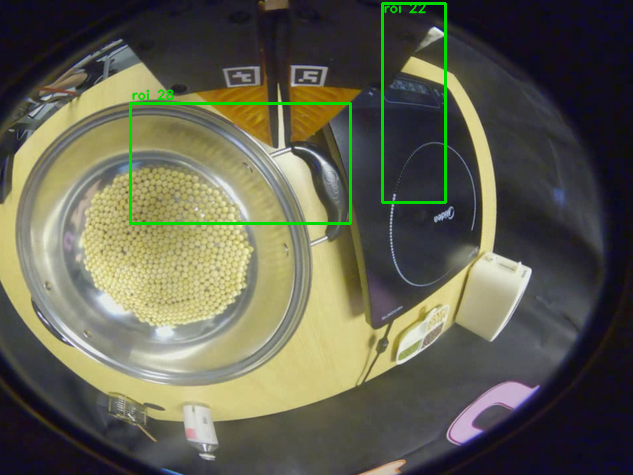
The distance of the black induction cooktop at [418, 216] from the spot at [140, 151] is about 29 centimeters.
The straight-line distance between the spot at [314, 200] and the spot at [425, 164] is 14 centimeters.
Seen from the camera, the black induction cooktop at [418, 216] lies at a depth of 22 centimeters.
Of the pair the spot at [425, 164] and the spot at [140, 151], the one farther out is the spot at [425, 164].
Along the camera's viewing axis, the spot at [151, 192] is 15 centimeters out.
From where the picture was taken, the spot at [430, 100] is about 19 centimeters away.
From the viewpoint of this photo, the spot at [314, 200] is 23 centimeters away.
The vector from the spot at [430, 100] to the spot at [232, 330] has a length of 40 centimeters.
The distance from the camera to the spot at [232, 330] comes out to 20 centimeters.
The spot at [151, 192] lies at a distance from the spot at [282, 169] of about 13 centimeters.
